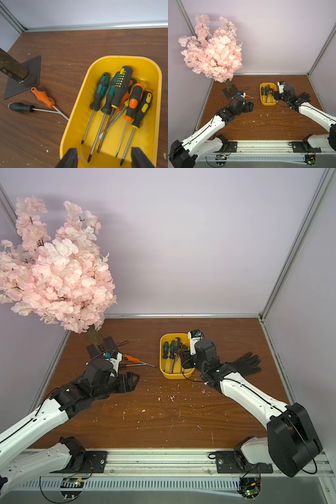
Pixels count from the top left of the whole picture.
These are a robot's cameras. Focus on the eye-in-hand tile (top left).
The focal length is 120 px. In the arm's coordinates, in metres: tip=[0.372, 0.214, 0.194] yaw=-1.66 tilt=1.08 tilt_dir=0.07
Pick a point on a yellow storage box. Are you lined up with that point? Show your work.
Yellow storage box: pixel (157, 109)
Where the gripper would land if lowered straight down: (126, 166)
Gap right in the image ≈ 0.068 m
Gap up in the image ≈ 0.079 m
Image right, in the arm's axes = (cos(yaw), sin(yaw)) = (cos(-1.66), sin(-1.66)) = (-0.089, -0.996)
Image up, in the arm's axes = (-sin(yaw), cos(yaw)) = (0.996, -0.089)
Move = gap right × image right + gap up × image up = 0.068 × (-0.089, -0.996) + 0.079 × (0.996, -0.089) = (0.073, -0.075) m
New position = tip + move = (0.372, 0.214) + (0.073, -0.075) = (0.445, 0.139) m
Length of the move = √(0.073² + (-0.075)²) = 0.105 m
Lined up (within 0.02 m)? 0.105 ≥ 0.02, so no
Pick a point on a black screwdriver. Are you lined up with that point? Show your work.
Black screwdriver: pixel (20, 107)
Where the gripper would land if lowered straight down: (126, 166)
Gap right in the image ≈ -0.308 m
Gap up in the image ≈ 0.144 m
Image right, in the arm's axes = (cos(yaw), sin(yaw)) = (cos(-1.66), sin(-1.66)) = (-0.089, -0.996)
Image up, in the arm's axes = (-sin(yaw), cos(yaw)) = (0.996, -0.089)
Move = gap right × image right + gap up × image up = -0.308 × (-0.089, -0.996) + 0.144 × (0.996, -0.089) = (0.171, 0.294) m
New position = tip + move = (0.372, 0.214) + (0.171, 0.294) = (0.543, 0.508) m
Length of the move = √(0.171² + 0.294²) = 0.340 m
Lined up (within 0.02 m)? 0.340 ≥ 0.02, so no
